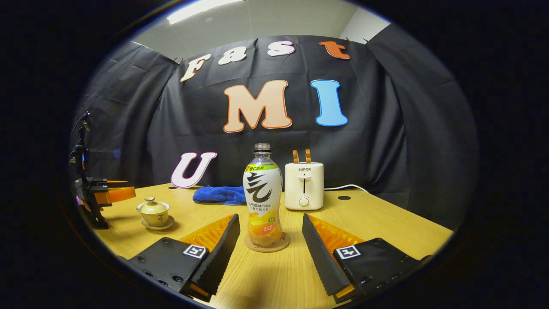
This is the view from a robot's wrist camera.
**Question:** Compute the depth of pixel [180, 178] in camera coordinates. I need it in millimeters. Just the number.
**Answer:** 667

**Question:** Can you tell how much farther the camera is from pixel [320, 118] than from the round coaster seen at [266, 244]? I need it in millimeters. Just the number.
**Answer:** 430

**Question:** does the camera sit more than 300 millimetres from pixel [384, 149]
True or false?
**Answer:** True

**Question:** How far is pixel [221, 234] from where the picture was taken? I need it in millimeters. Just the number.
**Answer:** 97

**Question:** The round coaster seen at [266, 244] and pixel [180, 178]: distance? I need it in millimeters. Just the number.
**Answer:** 712

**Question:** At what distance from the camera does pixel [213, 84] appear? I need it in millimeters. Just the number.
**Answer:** 735

